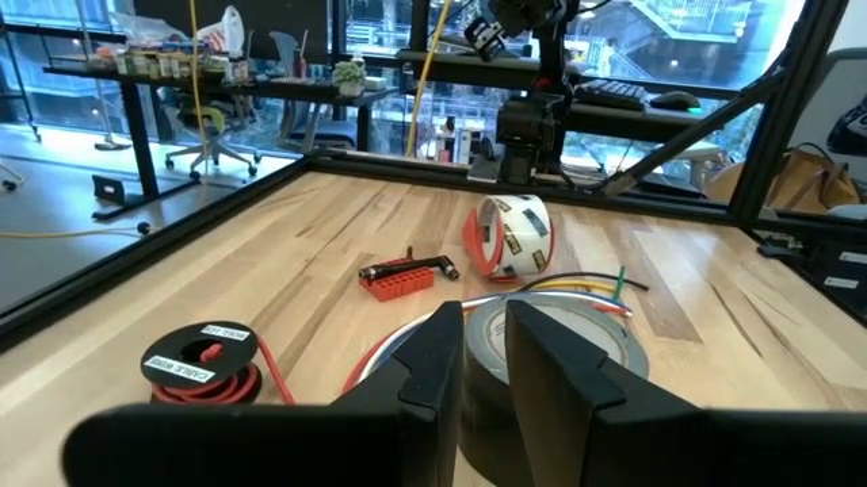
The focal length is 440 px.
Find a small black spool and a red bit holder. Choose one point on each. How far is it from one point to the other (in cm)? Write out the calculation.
Small black spool: at (176, 369), depth ≈ 26.5 cm
Red bit holder: at (404, 283), depth ≈ 42.7 cm
Difference in the image plane ≈ 13.3 cm
Depth difference = 42.7 - 26.5 = 16.2 cm
Distance = sqrt(difference in the image plane^2 + depth difference^2) = sqrt(13.3^2 + 16.2^2) = 21.0 cm
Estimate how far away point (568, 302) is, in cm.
29.9
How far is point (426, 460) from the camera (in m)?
0.05
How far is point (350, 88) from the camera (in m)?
1.96
